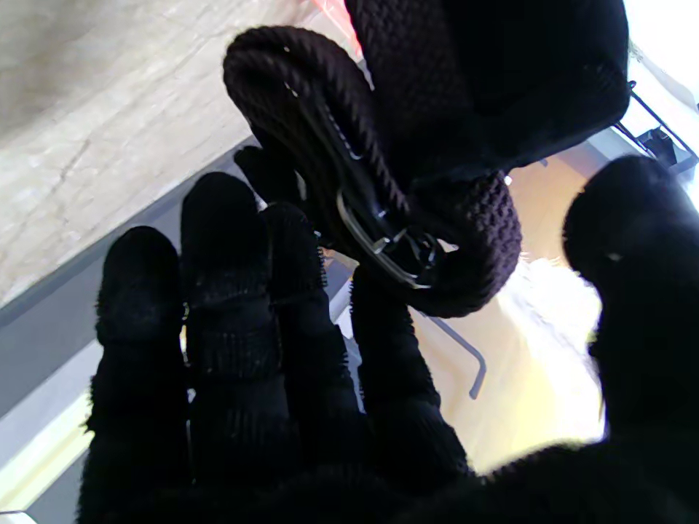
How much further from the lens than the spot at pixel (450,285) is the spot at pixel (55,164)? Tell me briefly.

Depth difference is 12.8 cm.

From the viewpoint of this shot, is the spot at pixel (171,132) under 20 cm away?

no

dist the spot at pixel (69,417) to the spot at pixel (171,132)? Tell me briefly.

Just about 27.7 cm.

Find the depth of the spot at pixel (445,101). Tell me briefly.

About 13.2 cm from the camera.

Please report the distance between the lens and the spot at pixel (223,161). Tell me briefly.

About 52.9 cm from the camera.

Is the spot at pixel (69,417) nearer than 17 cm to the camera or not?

no

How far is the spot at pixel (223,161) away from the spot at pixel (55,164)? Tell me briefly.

Best guess: 27.4 cm.

